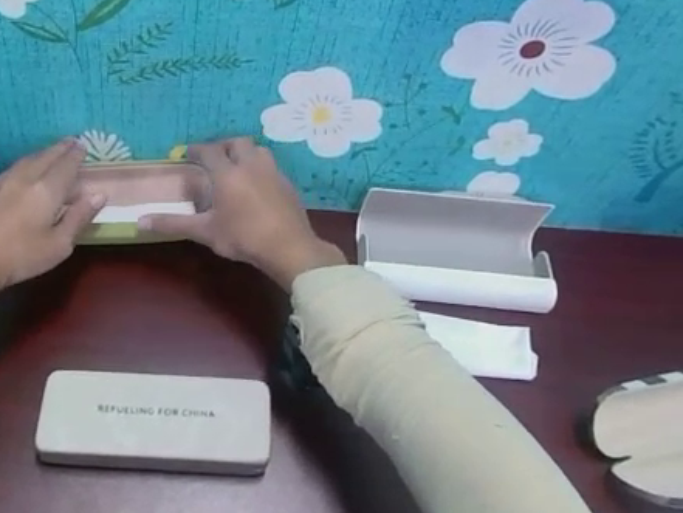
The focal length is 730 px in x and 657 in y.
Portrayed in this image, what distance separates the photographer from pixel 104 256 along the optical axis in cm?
59.2

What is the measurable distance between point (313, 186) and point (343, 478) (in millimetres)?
272

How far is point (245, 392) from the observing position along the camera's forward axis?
0.52 metres

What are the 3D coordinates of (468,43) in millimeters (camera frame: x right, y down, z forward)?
(88, -167, 537)

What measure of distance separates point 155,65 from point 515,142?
298 millimetres

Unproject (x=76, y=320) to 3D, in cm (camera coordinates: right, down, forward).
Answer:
(-20.9, 5.7, 55.8)

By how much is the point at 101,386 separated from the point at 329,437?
0.17 metres

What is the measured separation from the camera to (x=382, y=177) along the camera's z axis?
649mm

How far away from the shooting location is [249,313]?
610mm

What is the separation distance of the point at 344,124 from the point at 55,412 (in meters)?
0.33

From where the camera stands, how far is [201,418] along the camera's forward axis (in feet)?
1.65

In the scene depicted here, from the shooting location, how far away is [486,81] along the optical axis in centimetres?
56.6

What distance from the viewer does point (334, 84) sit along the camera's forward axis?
0.56 m

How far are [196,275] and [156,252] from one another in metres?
0.04

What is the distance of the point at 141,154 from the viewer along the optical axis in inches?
24.22

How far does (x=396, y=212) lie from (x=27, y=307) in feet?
1.08

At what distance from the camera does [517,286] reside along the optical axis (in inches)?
24.90

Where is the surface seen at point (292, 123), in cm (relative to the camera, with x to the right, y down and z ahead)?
(-4.0, -12.0, 59.4)
